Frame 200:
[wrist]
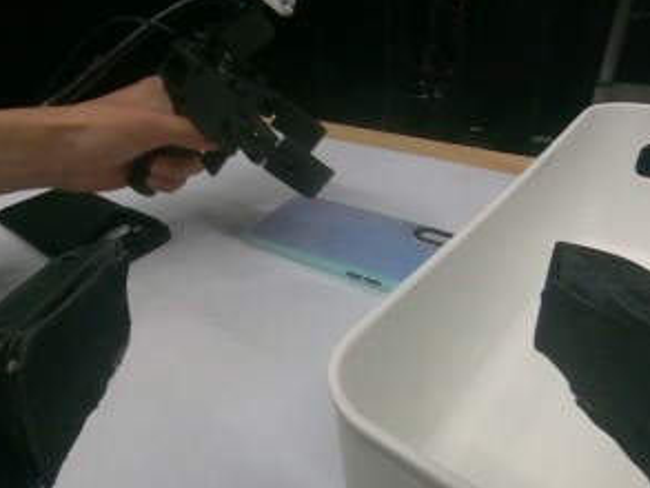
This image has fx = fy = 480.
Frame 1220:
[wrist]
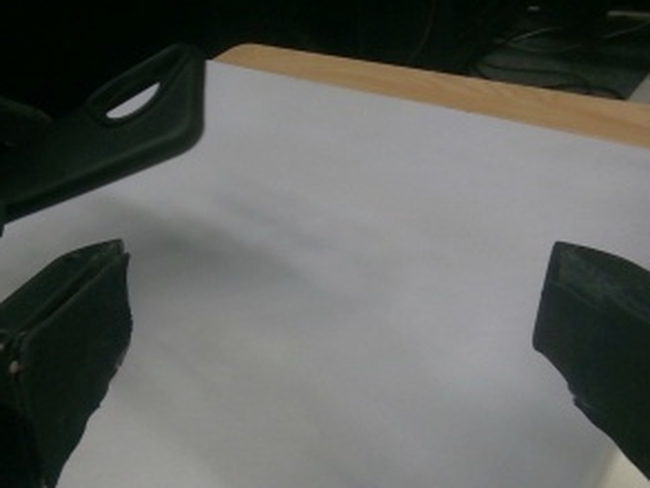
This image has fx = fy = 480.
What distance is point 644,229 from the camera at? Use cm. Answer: ~30.8 centimetres
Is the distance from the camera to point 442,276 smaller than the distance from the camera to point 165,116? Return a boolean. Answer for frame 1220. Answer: False
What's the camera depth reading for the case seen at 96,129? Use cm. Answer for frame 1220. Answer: ~21.9 centimetres
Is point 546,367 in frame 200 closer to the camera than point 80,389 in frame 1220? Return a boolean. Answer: False
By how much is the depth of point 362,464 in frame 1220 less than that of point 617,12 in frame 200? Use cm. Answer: 120.0 centimetres
